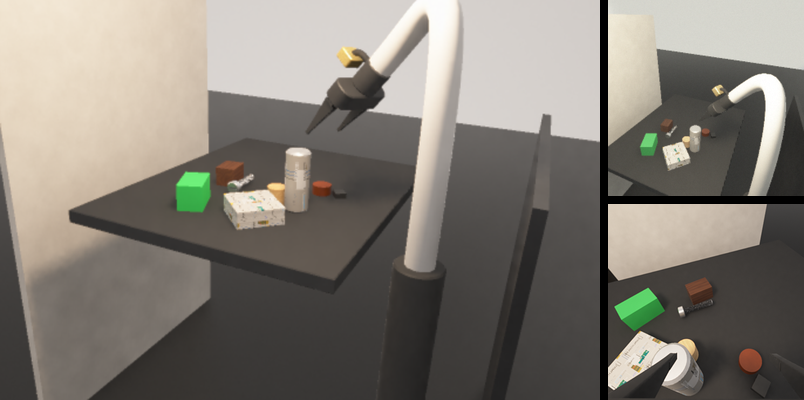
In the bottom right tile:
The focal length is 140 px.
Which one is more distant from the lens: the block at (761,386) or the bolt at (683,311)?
The bolt

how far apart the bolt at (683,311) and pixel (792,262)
About 42.0 cm

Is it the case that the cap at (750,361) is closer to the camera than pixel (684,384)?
No

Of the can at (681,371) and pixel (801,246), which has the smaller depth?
The can at (681,371)

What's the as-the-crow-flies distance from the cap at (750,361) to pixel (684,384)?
About 14.1 cm

